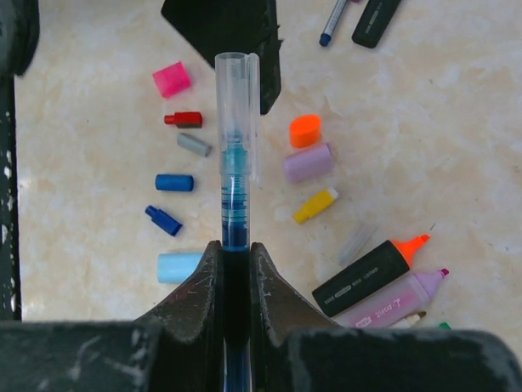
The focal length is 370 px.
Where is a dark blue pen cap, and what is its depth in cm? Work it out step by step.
Location: (169, 182)
Edge pixels: (155, 183), (193, 183)
Size in pixels = 193 − 155 = 38 px
True size ≈ 3.4 cm
Distance = focal length × true size ÷ size in pixels = 370 × 3.4 ÷ 38 = 33.1 cm
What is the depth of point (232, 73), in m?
0.115
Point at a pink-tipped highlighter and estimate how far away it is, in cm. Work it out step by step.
Location: (407, 294)
Edge pixels: (386, 286), (402, 317)
Size in pixels = √((402 − 386)² + (317 − 286)²) = 35 px
True size ≈ 2.5 cm
Distance = focal length × true size ÷ size in pixels = 370 × 2.5 ÷ 35 = 26.4 cm
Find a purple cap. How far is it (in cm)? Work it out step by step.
Location: (307, 163)
Edge pixels: (283, 171), (331, 155)
Size in pixels = √((331 − 283)² + (171 − 155)²) = 51 px
True size ≈ 4.0 cm
Distance = focal length × true size ÷ size in pixels = 370 × 4.0 ÷ 51 = 29.0 cm
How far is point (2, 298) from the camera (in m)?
0.327
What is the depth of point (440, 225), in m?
0.293
